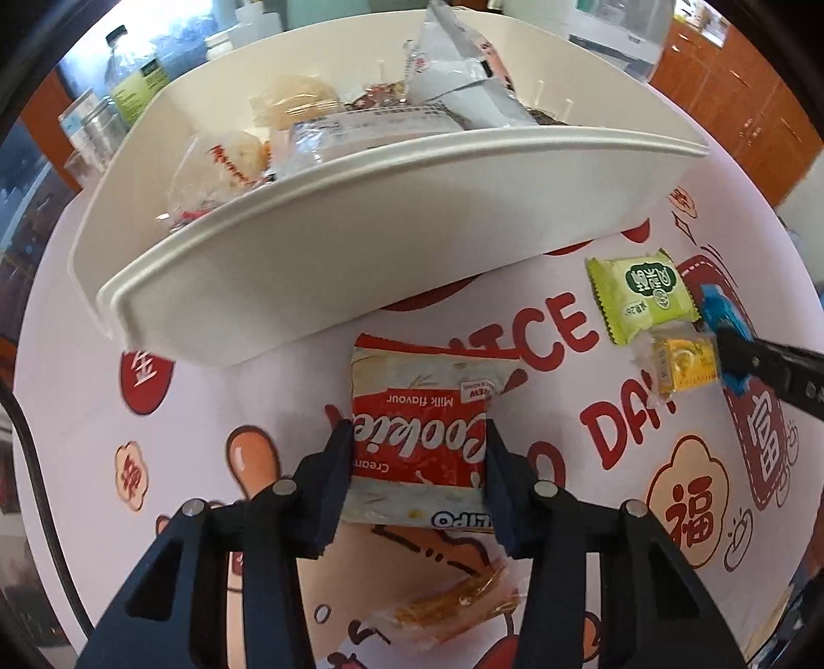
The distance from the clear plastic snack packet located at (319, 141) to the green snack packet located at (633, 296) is 0.166 m.
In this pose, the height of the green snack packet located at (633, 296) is 0.018 m.
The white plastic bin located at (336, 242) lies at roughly 0.086 m from the camera.
